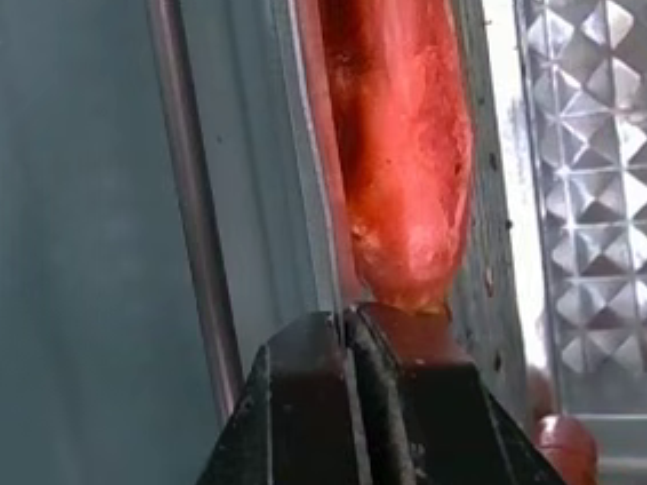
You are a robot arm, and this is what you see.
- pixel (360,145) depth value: 101 millimetres
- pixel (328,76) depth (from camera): 104 millimetres
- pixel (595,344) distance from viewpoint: 324 millimetres
